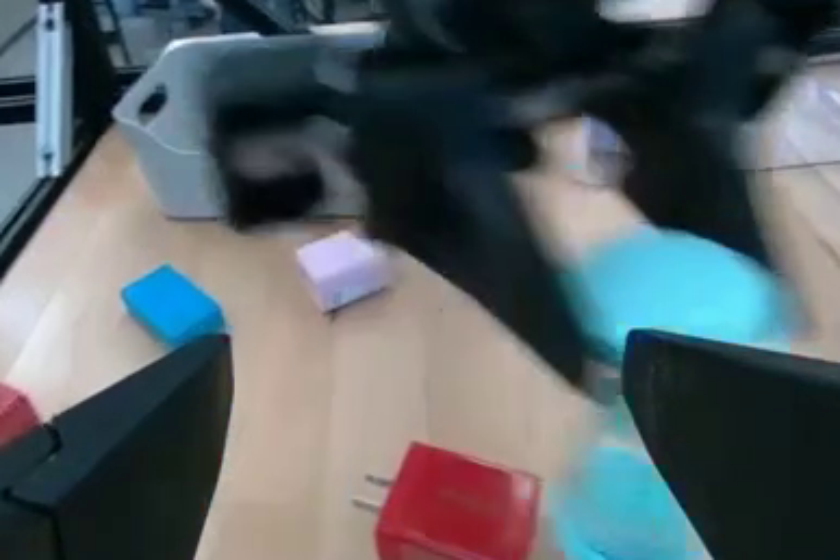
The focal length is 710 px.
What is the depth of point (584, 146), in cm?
52.5
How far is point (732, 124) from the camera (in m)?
0.177
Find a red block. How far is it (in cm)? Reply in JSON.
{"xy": [456, 517], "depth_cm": 27.0}
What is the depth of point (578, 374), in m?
0.152
